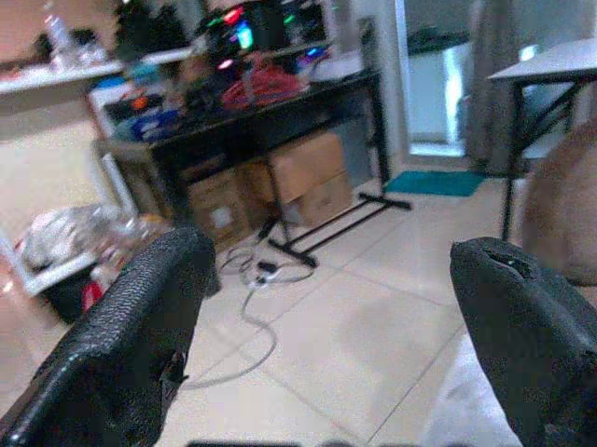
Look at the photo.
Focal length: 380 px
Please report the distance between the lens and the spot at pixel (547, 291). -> About 70 millimeters.
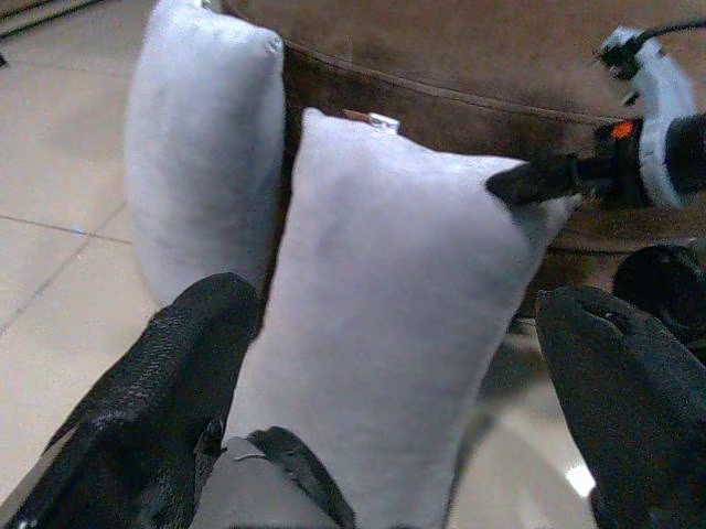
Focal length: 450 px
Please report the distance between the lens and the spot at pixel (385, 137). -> About 395 millimeters.
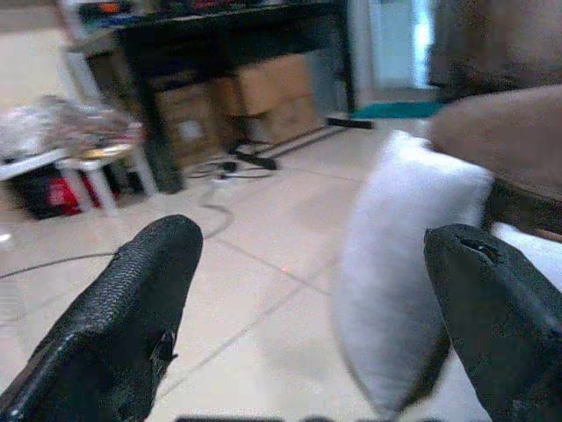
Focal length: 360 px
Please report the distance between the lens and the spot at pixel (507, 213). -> About 452 millimeters.
